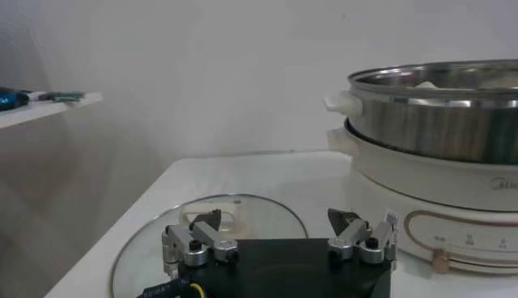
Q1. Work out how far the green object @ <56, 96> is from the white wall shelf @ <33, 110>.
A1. About 0.083 meters apart.

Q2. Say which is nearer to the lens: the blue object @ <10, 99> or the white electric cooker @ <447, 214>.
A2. The white electric cooker sits closer.

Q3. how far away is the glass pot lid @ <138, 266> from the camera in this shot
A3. I'd estimate 0.368 meters.

